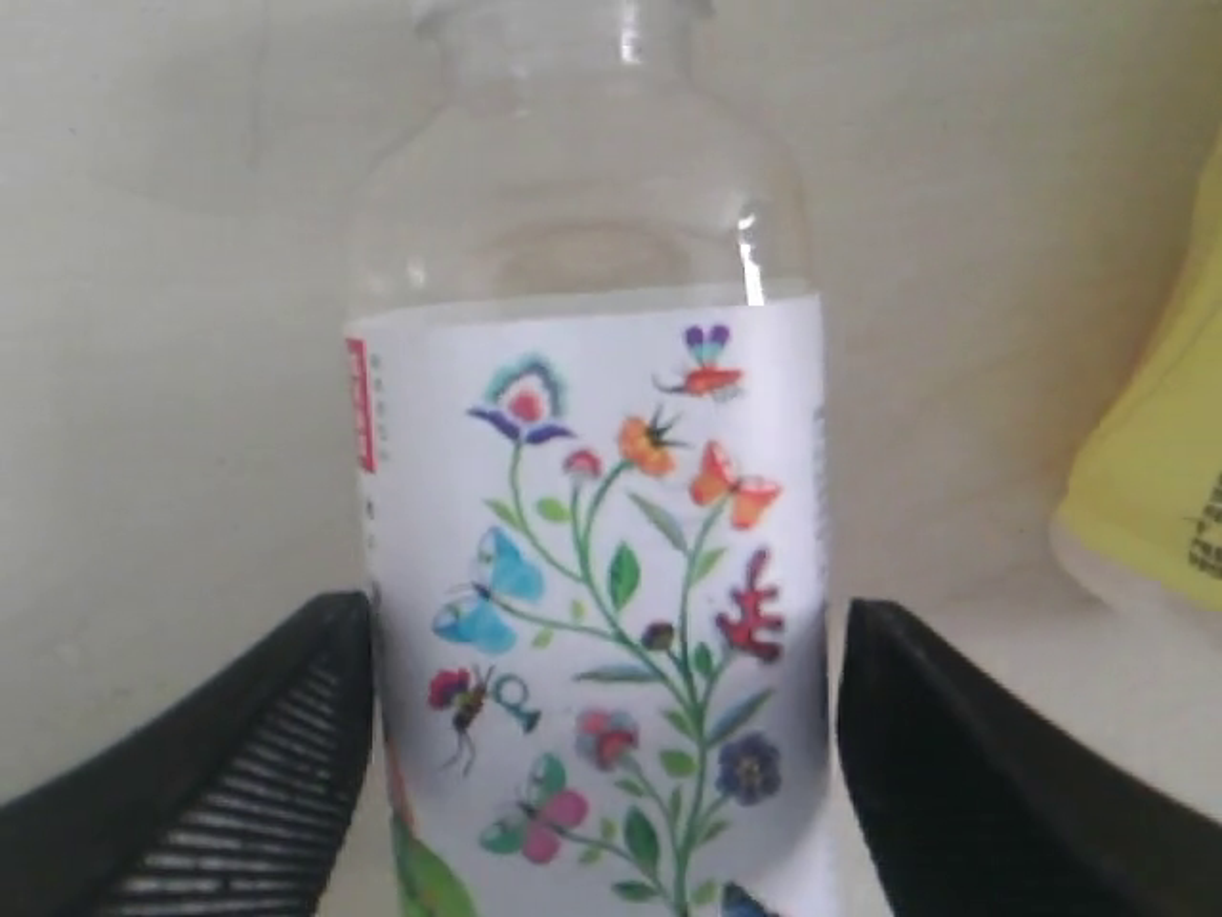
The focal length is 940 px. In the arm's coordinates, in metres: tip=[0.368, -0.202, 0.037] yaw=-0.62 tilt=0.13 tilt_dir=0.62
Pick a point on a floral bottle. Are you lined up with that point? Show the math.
Floral bottle: at (592, 575)
Where the gripper would land: (620, 666)
Gap right in the image ~ -0.003 m
Gap up in the image ~ 0.015 m
Image right, in the arm's axes = (cos(yaw), sin(yaw)) = (cos(-0.62), sin(-0.62)) = (0.814, -0.581)
Image up, in the arm's axes = (-sin(yaw), cos(yaw)) = (0.581, 0.814)
Move = gap right * image right + gap up * image up = -0.003 * (0.814, -0.581) + 0.015 * (0.581, 0.814) = (0.006, 0.014) m
Goal = tip + move = (0.368, -0.202) + (0.006, 0.014) = (0.374, -0.188) m
Distance to move = sqrt(0.006**2 + 0.014**2) = 0.015 m
Lined up (within 0.02 m)? 0.015 < 0.02, so yes
